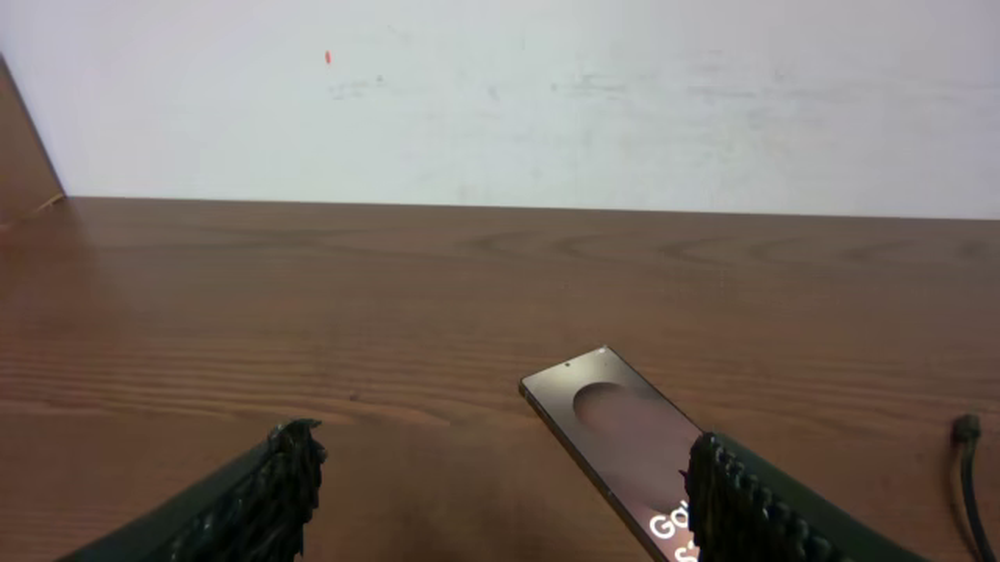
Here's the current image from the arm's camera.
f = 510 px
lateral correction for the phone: Right
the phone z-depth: 308 mm
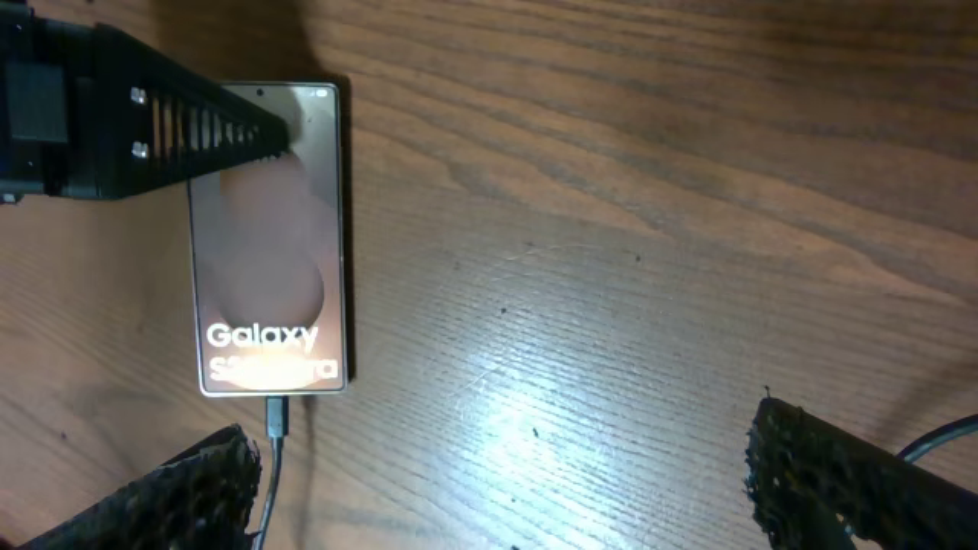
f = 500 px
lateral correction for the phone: Left
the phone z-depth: 260 mm
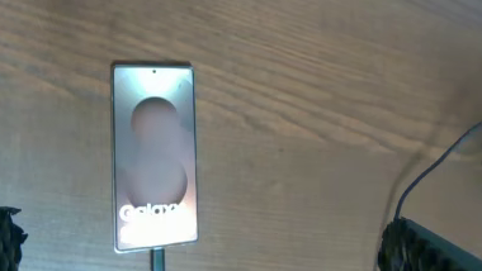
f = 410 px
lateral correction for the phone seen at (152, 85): Left
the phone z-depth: 376 mm
